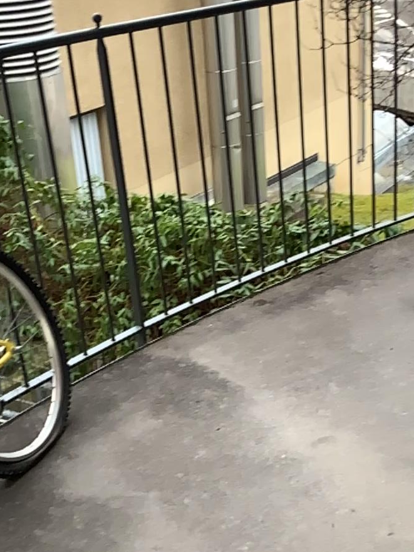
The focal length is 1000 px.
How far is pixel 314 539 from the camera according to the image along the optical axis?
2.27 meters

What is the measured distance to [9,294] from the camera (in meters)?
2.84

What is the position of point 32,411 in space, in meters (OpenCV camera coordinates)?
(-0.48, 0.37, 2.73)

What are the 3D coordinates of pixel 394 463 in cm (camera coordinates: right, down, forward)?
(49, 49, 255)

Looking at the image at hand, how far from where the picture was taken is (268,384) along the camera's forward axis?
3.02 metres

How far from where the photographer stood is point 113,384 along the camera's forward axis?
120 inches

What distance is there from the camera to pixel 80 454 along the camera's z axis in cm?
269

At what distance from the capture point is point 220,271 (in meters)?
3.66

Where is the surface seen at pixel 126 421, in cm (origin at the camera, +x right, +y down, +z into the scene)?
(-23, 42, 284)

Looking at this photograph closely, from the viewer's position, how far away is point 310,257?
394 centimetres

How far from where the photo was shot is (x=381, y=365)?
3090 millimetres

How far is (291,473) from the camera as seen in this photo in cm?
254
